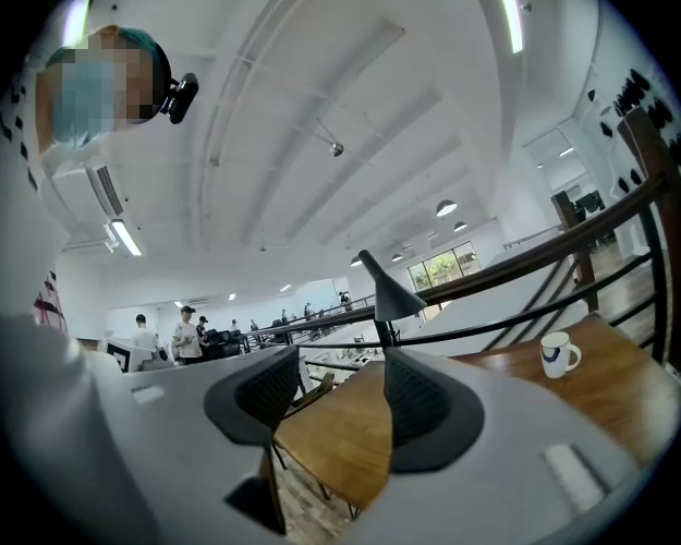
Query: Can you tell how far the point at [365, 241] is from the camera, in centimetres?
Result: 677.1 cm.
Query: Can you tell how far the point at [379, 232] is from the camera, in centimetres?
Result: 631.5 cm.
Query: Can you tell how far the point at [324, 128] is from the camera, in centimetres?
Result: 213.2 cm.
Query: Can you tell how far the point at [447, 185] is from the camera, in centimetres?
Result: 431.7 cm.
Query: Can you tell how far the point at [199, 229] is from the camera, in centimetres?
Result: 324.9 cm.
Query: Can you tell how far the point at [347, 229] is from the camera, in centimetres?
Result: 557.7 cm.
